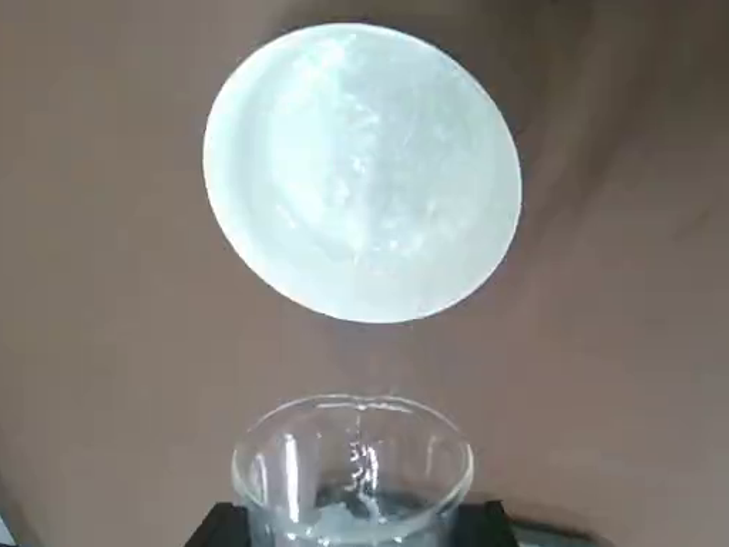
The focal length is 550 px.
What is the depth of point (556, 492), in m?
0.390
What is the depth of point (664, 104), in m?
0.209
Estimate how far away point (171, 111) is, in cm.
23.7
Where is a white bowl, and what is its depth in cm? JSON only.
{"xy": [363, 164], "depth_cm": 21.3}
